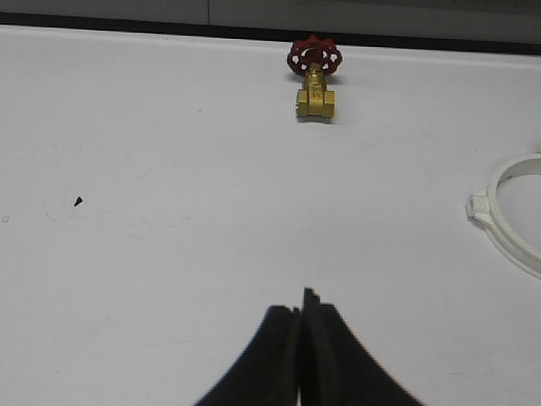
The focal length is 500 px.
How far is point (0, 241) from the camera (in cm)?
36.4
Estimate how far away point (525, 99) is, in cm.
50.5
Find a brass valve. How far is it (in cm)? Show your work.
Position in the image: (313, 58)
Opposite edges: (312, 115), (315, 36)
Size in pixels = √((315 - 312)² + (115 - 36)²) = 79 px
Physical size ≈ 7.4 cm
Distance = focal length · physical size / size in pixels = 500 · 7.4 / 79 = 46.8 cm
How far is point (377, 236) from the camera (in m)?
0.390
